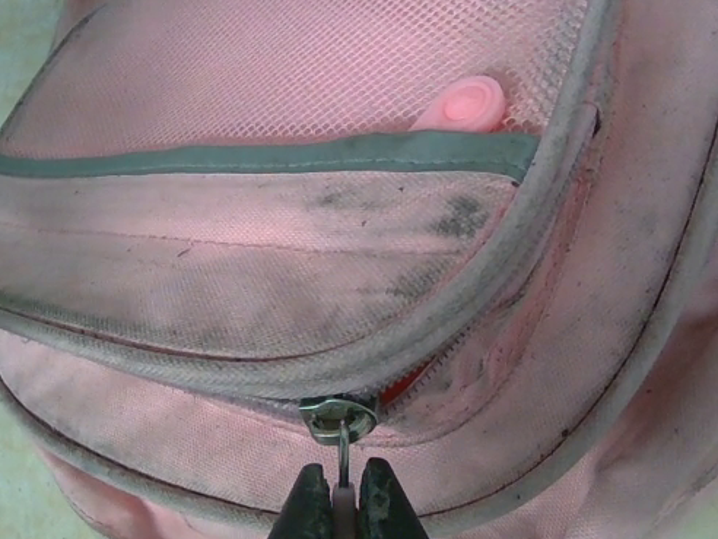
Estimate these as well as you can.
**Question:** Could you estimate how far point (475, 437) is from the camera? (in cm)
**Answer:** It's about 21.2 centimetres away.

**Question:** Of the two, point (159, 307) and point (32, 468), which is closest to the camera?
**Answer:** It looks like point (159, 307) is nearer.

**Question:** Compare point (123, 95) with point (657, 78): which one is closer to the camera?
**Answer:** Pretty sure it's point (657, 78).

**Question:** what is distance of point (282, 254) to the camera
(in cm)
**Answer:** Point (282, 254) sits about 20.0 centimetres away.

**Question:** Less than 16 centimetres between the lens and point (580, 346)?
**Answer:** no

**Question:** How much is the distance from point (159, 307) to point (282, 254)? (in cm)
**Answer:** Looks like 5.0 centimetres.

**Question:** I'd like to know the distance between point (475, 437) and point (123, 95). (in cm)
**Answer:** That's roughly 22.4 centimetres.

